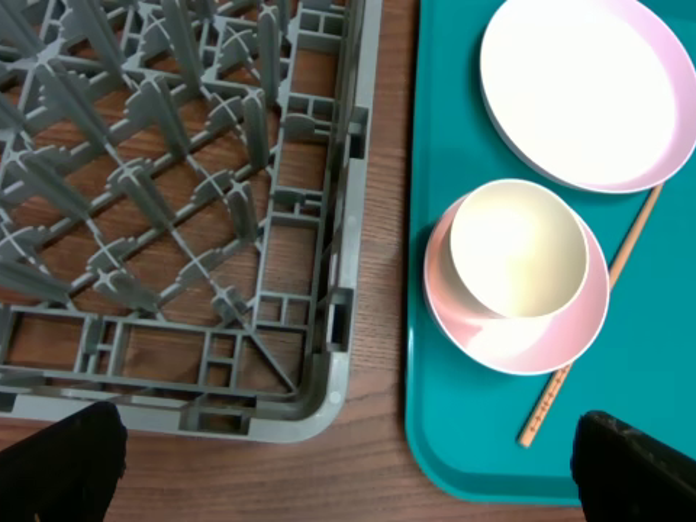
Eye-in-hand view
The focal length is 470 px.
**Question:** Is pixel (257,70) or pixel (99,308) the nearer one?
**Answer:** pixel (99,308)

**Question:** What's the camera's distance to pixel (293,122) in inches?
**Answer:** approximately 12.4 inches

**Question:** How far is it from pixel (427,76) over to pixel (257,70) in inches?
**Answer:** approximately 5.0 inches

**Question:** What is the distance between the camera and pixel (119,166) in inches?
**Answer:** approximately 12.4 inches

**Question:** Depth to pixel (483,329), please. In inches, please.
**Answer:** approximately 11.2 inches

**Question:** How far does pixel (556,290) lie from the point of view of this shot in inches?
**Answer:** approximately 9.6 inches

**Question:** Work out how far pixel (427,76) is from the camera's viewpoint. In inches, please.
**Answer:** approximately 14.1 inches

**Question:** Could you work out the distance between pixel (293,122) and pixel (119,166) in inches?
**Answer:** approximately 4.7 inches

